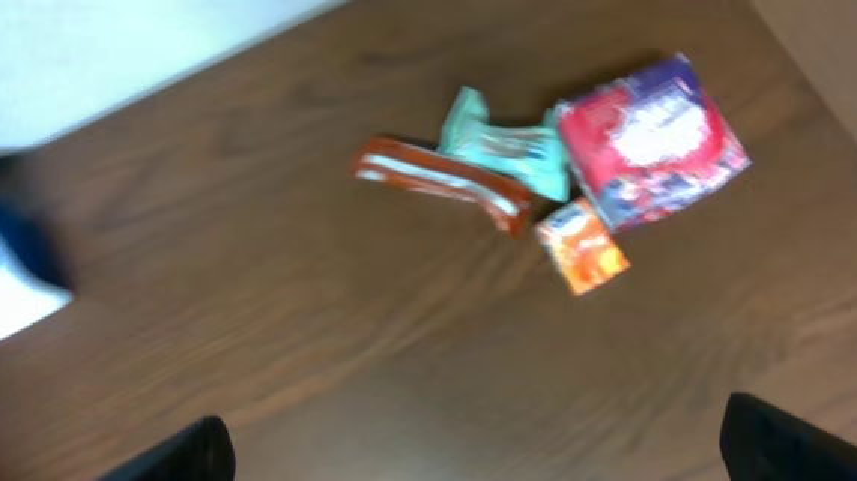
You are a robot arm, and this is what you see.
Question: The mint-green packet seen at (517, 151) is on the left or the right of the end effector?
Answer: Right.

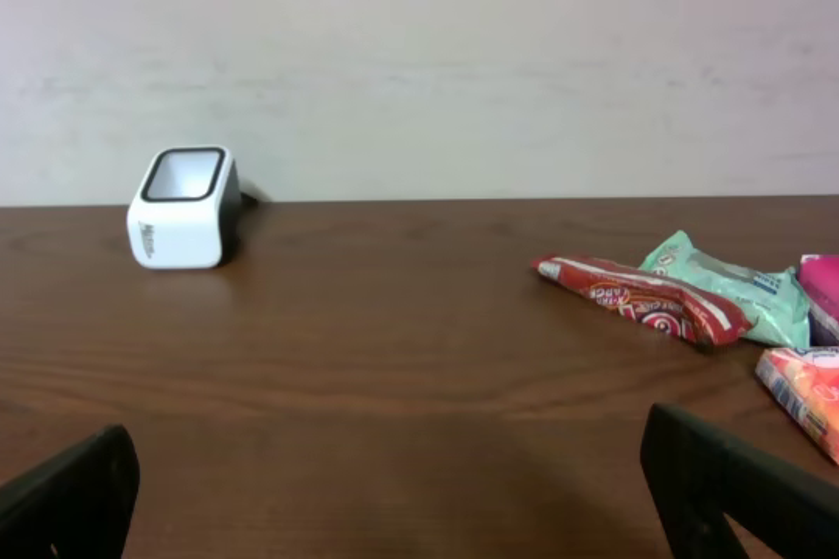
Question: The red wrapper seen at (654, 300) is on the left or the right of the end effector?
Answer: Right.

